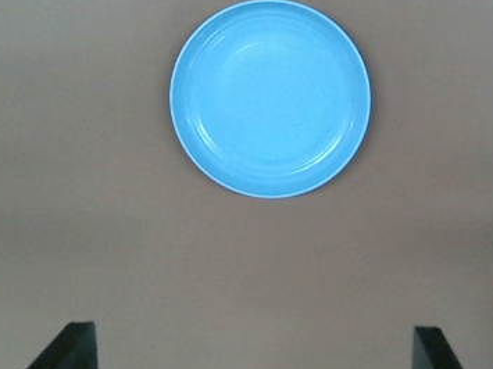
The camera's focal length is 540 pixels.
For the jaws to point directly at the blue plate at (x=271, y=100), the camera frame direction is up.
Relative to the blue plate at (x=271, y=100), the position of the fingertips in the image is lower.
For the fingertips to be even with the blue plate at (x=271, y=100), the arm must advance 39.6 cm.
